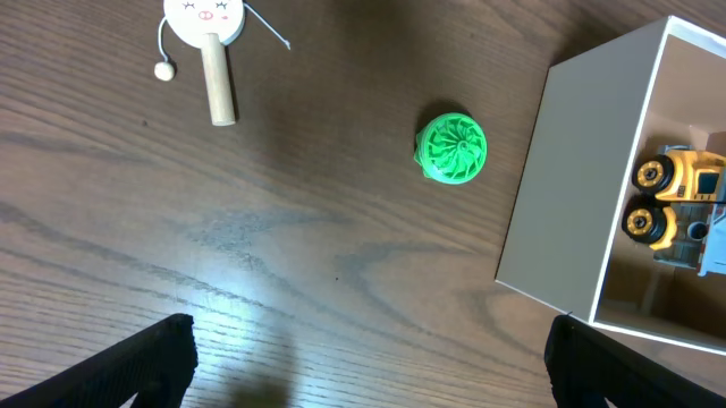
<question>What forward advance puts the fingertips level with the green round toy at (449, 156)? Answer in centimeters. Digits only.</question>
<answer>18.2</answer>
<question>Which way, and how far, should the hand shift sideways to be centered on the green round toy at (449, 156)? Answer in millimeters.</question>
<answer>right: 60</answer>
